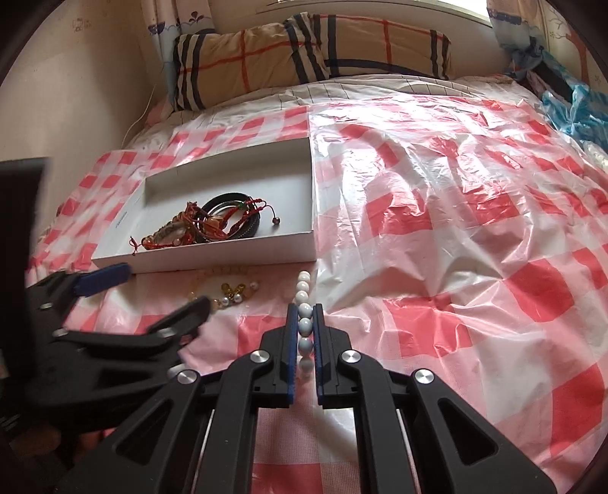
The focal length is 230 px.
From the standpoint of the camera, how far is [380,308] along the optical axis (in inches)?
5.88

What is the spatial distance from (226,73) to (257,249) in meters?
0.877

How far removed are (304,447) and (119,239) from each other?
13.63 inches

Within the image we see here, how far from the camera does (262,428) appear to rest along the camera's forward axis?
98 mm

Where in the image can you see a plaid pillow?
(304, 49)

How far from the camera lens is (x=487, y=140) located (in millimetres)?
278

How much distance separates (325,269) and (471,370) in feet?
0.429

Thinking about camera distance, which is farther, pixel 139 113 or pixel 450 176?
pixel 139 113

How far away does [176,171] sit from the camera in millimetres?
315

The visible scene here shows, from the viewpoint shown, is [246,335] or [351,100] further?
[351,100]

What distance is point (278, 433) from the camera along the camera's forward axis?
0.095m

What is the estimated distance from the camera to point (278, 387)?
0.065 meters

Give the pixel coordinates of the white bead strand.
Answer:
(304, 307)

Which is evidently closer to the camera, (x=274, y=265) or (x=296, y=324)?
(x=296, y=324)

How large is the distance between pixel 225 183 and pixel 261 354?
0.281m

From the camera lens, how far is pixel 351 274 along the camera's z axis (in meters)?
0.173

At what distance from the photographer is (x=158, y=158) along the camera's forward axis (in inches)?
18.69

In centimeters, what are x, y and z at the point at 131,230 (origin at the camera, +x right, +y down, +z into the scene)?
(-26.8, -3.7, 28.6)

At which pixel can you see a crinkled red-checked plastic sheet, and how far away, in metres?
[456, 228], 0.172 metres

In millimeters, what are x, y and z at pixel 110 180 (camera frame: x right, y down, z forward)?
(-577, -220, 484)
